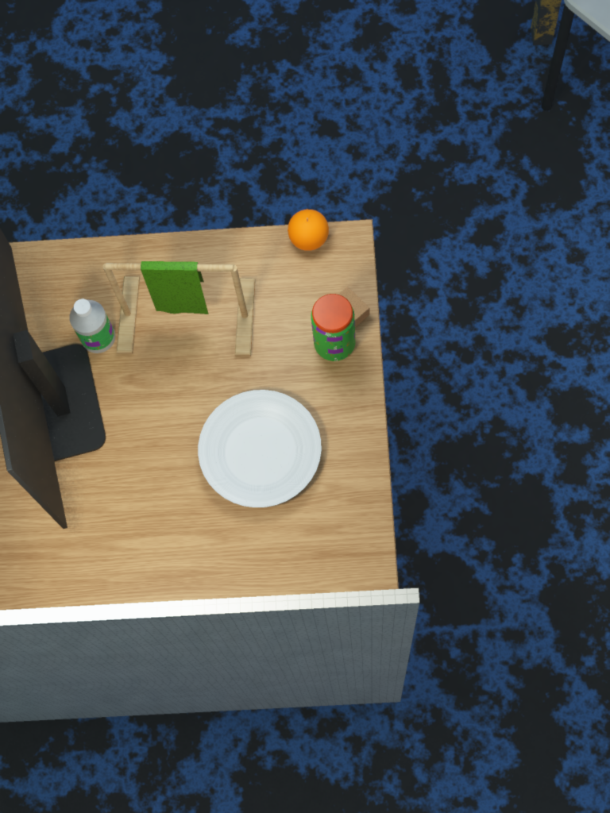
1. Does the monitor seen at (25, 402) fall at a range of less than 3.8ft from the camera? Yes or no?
No
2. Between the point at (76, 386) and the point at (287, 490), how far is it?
About 1.5ft
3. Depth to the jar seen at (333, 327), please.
About 7.2ft
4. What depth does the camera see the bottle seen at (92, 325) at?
About 7.4ft
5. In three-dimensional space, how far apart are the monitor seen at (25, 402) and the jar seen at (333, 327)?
About 1.8ft
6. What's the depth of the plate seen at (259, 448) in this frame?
About 7.4ft
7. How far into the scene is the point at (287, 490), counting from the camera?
About 7.3ft
